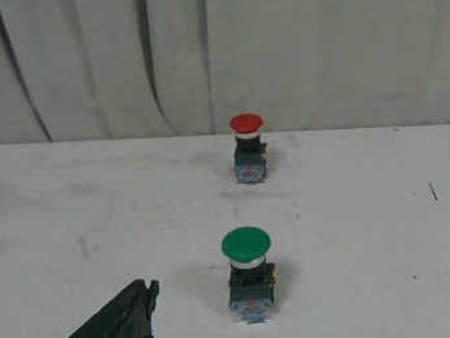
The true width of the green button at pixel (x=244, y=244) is 4 cm.
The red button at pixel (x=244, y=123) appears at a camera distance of 59 cm.
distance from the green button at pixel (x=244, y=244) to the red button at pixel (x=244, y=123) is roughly 21 cm
